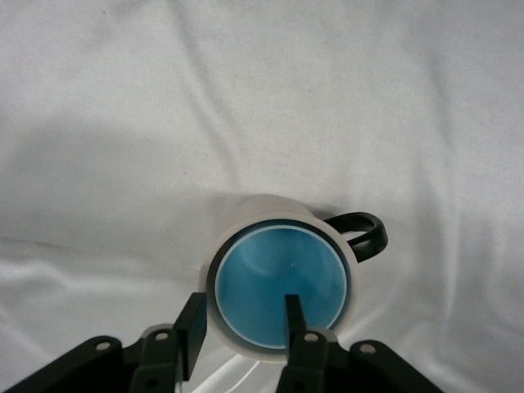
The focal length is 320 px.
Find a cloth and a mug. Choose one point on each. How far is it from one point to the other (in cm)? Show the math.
Cloth: pixel (151, 114), depth: about 24.4 cm
Mug: pixel (275, 251), depth: about 25.5 cm
Gap in the image plane: about 14.4 cm
Depth gap = 25.5 - 24.4 = 1.1 cm
Total distance = sqrt(gap in the image plane^2 + depth gap^2) = sqrt(14.4^2 + 1.1^2) = 14.4 cm
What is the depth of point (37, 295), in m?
0.264
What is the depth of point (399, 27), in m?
0.240
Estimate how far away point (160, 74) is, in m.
0.239
